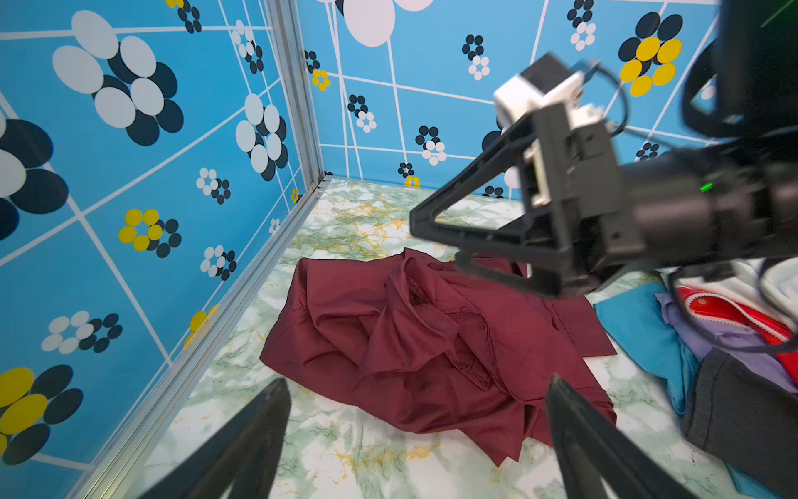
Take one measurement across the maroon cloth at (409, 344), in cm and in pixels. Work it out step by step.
Physical span ≈ 38.9 cm
Edge pixels: (283, 309), (610, 401)
Span in pixels = √((610 - 283)² + (401 - 309)²) = 340 px
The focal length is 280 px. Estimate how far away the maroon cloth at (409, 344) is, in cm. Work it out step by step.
Depth = focal length × physical span / span in pixels = 280 × 38.9 / 340 = 32.0 cm
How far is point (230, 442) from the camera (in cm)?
6.9
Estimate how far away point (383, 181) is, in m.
0.681
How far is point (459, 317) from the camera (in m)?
0.325
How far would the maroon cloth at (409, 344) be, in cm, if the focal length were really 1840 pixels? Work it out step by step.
Depth = focal length × physical span / span in pixels = 1840 × 38.9 / 340 = 210.5 cm
